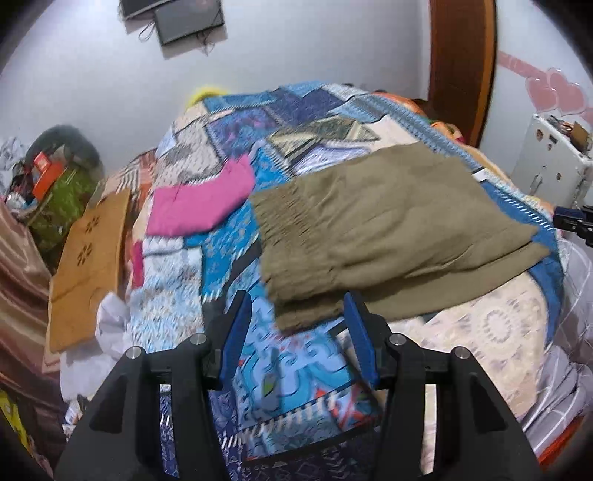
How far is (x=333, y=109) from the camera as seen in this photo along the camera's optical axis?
0.585m

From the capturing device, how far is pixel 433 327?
0.460 feet

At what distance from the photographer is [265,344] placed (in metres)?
0.184

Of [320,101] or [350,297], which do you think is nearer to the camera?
[350,297]

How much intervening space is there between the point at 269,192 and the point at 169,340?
9.17 inches

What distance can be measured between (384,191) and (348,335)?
13.3cm

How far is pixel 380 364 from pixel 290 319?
0.403ft

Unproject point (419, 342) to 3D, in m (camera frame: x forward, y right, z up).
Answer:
(0.136, 0.089, -0.077)

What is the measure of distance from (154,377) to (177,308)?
0.842 ft

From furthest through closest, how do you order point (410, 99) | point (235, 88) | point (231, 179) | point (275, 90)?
point (410, 99), point (235, 88), point (275, 90), point (231, 179)

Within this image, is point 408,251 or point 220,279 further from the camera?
point 220,279

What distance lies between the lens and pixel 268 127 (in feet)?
1.990

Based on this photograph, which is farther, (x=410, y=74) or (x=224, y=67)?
(x=410, y=74)

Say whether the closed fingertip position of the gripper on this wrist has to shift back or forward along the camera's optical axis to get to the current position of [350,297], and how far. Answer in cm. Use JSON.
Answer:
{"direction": "back", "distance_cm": 2.6}

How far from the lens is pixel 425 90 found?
1.791 metres

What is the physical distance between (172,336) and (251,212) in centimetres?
21.1

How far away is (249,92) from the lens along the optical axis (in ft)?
4.297

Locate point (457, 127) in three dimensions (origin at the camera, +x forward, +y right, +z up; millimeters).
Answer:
(1655, 1587, 1108)

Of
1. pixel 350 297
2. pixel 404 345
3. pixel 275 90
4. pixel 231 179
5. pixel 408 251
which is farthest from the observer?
pixel 275 90

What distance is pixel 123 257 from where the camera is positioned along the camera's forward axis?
43.8cm

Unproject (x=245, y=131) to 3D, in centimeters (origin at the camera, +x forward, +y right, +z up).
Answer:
(60.4, -15.3, 31.4)

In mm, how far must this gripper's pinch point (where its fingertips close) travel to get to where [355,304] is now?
44

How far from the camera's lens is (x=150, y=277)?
0.321 metres

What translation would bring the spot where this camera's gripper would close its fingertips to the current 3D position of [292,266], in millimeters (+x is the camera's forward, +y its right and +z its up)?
(48, -4, 12)

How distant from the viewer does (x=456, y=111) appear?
157.4cm

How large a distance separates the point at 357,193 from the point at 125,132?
1.612 meters

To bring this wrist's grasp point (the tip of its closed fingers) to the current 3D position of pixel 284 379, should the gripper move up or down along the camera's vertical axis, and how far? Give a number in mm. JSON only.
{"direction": "down", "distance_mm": 77}
